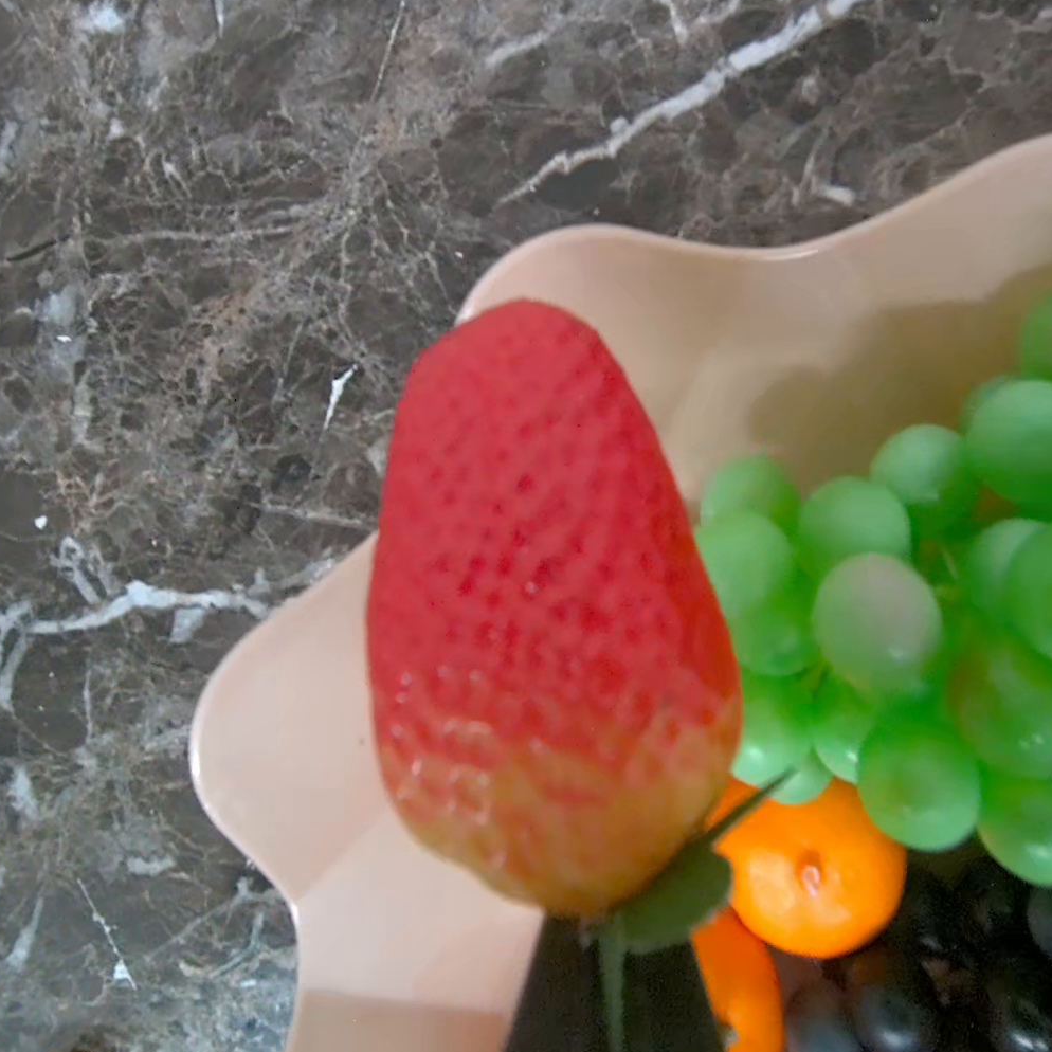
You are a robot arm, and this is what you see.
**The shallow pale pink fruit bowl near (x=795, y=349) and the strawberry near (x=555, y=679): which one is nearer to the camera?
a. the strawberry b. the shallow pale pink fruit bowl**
a. the strawberry

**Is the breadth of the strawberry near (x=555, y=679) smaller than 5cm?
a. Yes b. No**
a. Yes

